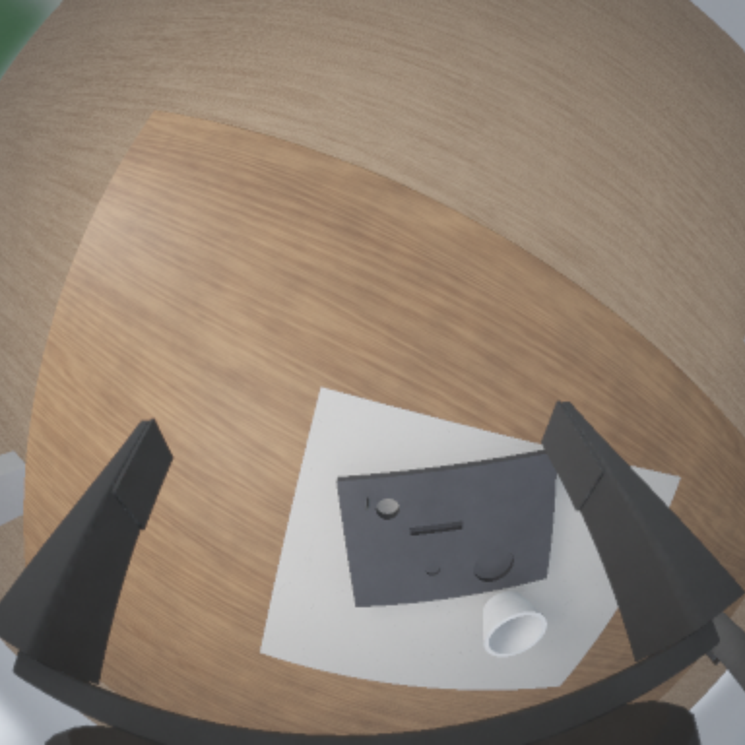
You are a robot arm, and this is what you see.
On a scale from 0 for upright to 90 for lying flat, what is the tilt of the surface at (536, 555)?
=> ~90 deg.
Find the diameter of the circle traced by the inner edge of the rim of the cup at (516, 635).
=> ~6.1 cm.
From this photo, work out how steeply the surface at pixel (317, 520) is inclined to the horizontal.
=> ~0 deg.
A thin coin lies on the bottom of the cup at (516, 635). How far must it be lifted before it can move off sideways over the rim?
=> ~4.9 cm.
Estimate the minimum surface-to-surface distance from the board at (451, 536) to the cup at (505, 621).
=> ~1.2 cm.
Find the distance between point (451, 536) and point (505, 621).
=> ~11.5 cm.
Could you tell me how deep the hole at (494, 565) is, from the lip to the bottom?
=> ~0.7 cm.
